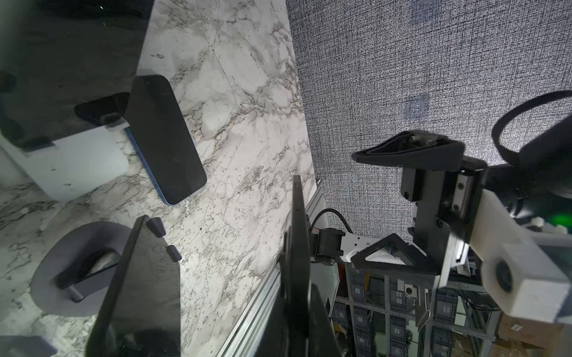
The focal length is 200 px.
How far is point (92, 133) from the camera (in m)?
0.195
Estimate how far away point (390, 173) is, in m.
0.721
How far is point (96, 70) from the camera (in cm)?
12.8
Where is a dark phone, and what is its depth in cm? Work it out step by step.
Position in the image: (158, 131)
Edges: (135, 148), (187, 128)
Size in the image = √((187 − 135)² + (148 − 128)²) = 56 px
True size ≈ 6.9 cm
Depth = focal length × true size ÷ size in the image = 200 × 6.9 ÷ 56 = 24.6 cm
